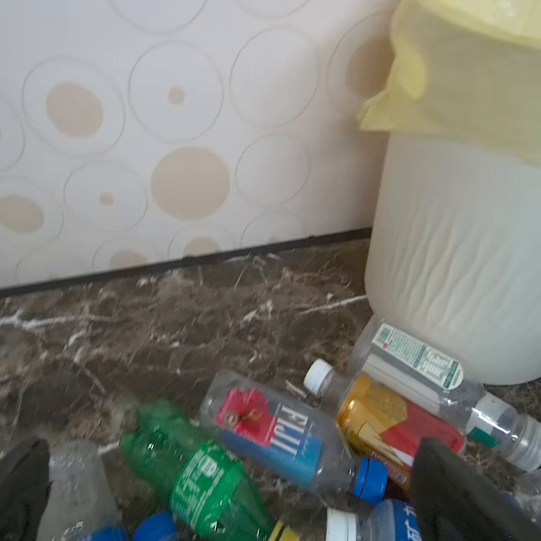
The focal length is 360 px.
- With the camera turning leftward, would whatever is at the centre of the current view leave the shot earlier or later than the blue cap seen at (372, 479)? Format: JSON
- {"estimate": "later"}
- Which side of the blue cap seen at (372, 479), left or right, should a spoon go if it must sit between the blue cap seen at (372, 479) and the green bottle seen at (174, 454) in the picture? Format: JSON
- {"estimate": "left"}
- Reading the camera's view from left to right, is the gripper reached after the green bottle seen at (174, 454)? Format: JSON
- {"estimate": "yes"}
